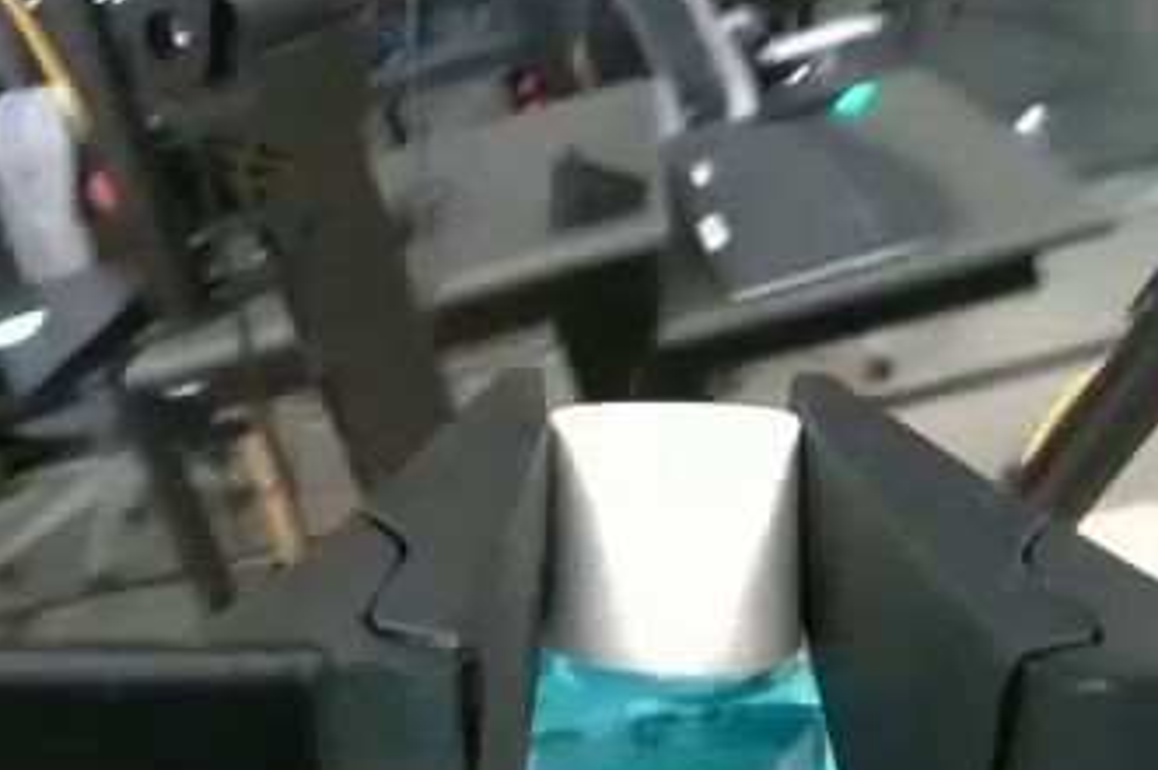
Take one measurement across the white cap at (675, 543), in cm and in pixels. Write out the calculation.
Physical size ~ 2.1 cm
Opposite edges: (675, 404), (675, 677)
Size in the image = 677 - 404 = 273 px
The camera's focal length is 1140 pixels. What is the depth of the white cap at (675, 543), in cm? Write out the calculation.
Depth = focal length * physical size / size in the image = 1140 * 2.1 / 273 = 8.8 cm
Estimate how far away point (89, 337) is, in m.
1.96
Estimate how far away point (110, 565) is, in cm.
277.8
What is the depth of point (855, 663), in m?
0.08
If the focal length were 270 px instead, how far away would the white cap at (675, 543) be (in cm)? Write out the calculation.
Depth = focal length * physical size / size in the image = 270 * 2.1 / 273 = 2.1 cm
